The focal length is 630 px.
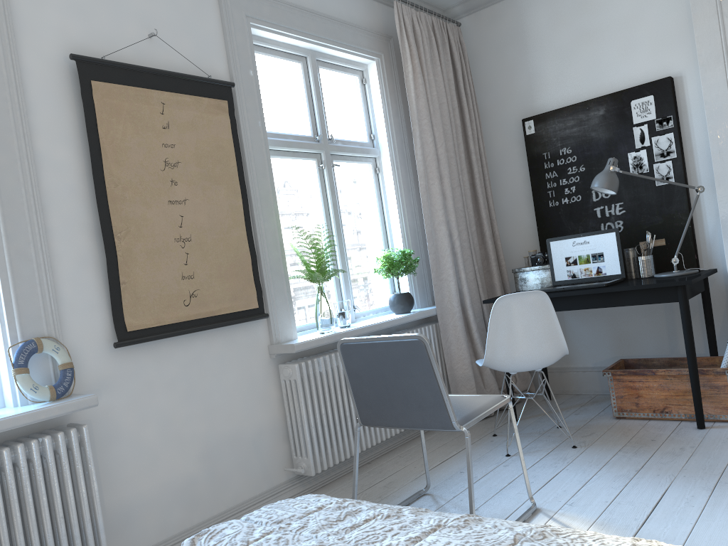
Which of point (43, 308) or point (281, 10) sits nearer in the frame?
point (43, 308)

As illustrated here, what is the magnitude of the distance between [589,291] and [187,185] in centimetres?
215

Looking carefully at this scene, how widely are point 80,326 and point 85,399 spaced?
330mm

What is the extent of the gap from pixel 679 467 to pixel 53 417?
2.49m

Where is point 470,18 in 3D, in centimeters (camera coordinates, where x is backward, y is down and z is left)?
(-452, -191, -77)

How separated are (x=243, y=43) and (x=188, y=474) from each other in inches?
80.6

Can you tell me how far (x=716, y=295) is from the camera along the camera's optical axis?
3.73 metres

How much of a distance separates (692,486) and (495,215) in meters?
2.33

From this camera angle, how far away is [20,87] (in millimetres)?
2258

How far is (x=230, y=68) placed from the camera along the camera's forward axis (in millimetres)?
3038

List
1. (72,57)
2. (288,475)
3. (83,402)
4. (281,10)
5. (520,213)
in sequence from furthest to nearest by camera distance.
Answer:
(520,213), (281,10), (288,475), (72,57), (83,402)

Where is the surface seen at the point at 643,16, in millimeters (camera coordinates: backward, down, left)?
(-3812, -1620, -1688)

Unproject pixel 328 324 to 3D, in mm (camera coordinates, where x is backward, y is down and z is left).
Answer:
(-3232, 205, 180)

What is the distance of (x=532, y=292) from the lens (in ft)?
10.1

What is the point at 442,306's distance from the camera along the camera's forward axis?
12.9 feet

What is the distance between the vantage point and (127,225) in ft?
8.22

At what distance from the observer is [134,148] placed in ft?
8.40

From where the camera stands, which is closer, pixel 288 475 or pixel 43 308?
pixel 43 308

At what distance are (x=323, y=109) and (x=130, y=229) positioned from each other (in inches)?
63.1

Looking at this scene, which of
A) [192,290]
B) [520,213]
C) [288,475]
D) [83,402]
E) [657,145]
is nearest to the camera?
[83,402]

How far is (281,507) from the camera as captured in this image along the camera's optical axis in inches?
48.8

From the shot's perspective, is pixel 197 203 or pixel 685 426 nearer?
pixel 197 203

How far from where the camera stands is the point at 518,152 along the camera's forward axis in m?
4.40
